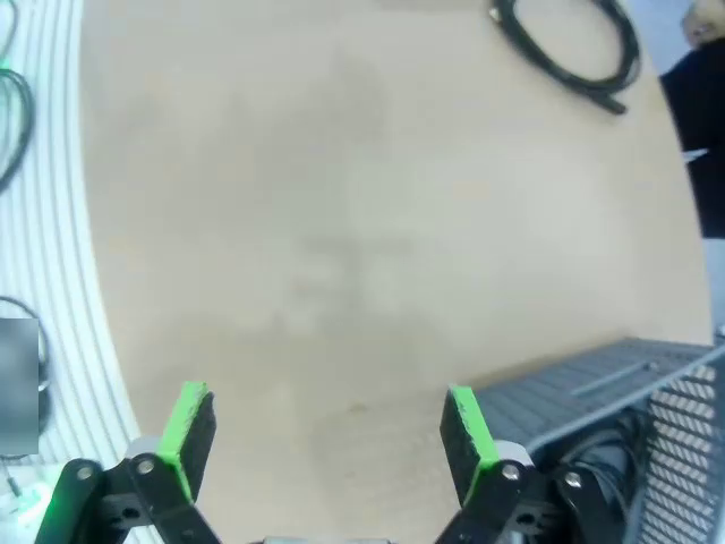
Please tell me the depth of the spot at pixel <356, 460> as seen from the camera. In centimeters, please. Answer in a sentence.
The spot at pixel <356, 460> has a depth from the camera of 31.7 centimeters.
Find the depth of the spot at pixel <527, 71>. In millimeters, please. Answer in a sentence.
The distance between the lens and the spot at pixel <527, 71> is 324 millimeters.
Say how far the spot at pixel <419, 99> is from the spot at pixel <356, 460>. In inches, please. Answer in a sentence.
A straight line from the spot at pixel <419, 99> to the spot at pixel <356, 460> would be 11.9 inches long.
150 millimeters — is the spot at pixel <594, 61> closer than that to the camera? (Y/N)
N.
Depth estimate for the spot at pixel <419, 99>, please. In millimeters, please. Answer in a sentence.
The spot at pixel <419, 99> has a depth from the camera of 317 millimeters.
